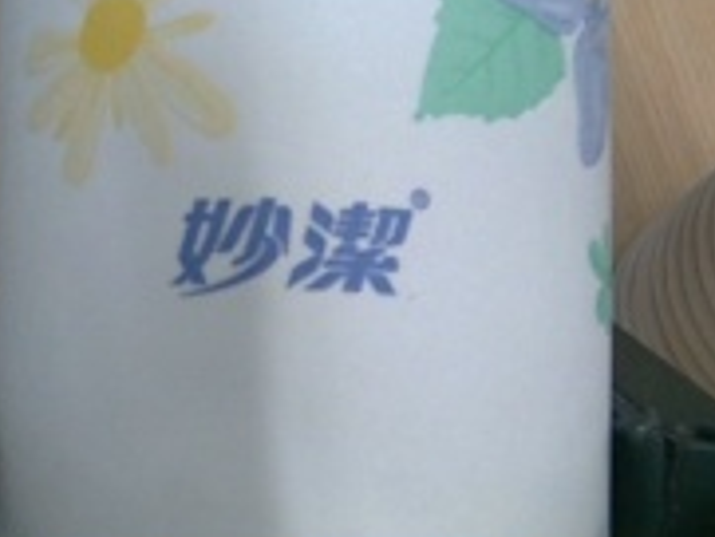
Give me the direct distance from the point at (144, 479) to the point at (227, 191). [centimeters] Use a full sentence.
Measured in 3D, the distance from the point at (144, 479) to the point at (227, 191) is 2.2 centimeters.
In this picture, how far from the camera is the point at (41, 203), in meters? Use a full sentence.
The camera is separated from the point at (41, 203) by 0.067 meters.
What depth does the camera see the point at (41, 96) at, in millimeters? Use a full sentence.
The camera is separated from the point at (41, 96) by 67 millimeters.
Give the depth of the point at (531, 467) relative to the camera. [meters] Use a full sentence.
Measured from the camera, the point at (531, 467) is 0.069 meters away.
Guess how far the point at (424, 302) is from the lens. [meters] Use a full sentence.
The point at (424, 302) appears at a camera distance of 0.065 meters.
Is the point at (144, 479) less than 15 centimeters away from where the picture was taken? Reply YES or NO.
YES
